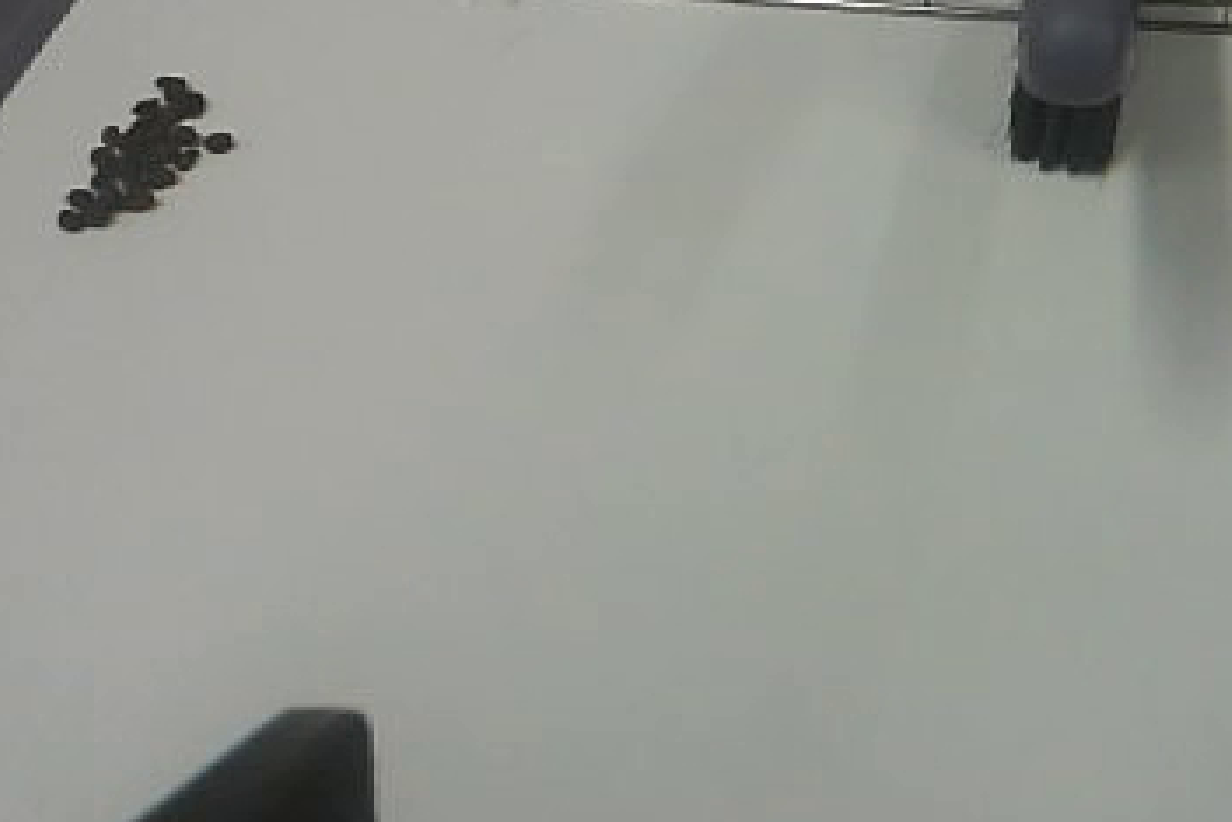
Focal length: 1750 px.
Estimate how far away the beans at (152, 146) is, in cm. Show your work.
True size ~ 6.4 cm
Endpoints: (61, 217), (205, 106)
Apparent size = sqrt((205 - 61)**2 + (217 - 106)**2) = 182 px
Distance = focal length * true size / apparent size = 1750 * 6.4 / 182 = 61.5 cm
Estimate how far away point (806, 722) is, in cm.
42.9
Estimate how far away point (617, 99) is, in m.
0.618
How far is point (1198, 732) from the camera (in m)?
0.425
